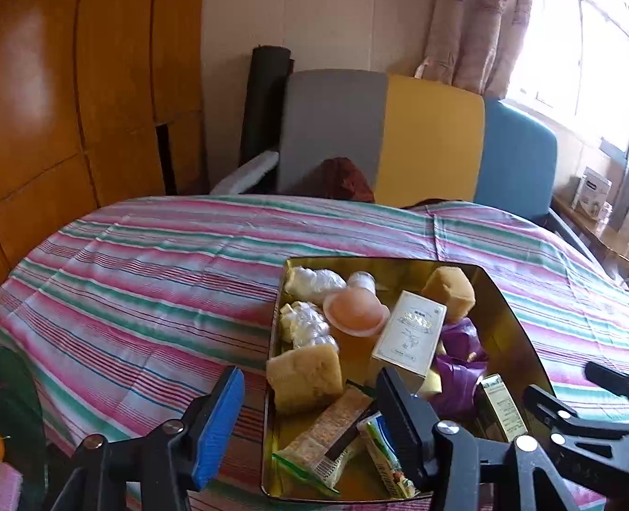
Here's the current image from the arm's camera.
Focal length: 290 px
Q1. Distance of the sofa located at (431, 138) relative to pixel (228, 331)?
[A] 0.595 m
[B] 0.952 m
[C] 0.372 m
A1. B

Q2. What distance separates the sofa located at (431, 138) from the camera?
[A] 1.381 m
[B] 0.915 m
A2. B

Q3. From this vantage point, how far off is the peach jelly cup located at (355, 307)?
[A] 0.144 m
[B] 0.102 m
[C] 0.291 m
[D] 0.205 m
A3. C

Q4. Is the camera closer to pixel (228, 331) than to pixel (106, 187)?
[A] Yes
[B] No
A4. A

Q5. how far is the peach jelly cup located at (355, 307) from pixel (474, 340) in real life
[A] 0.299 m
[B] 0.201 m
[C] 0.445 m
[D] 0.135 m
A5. D

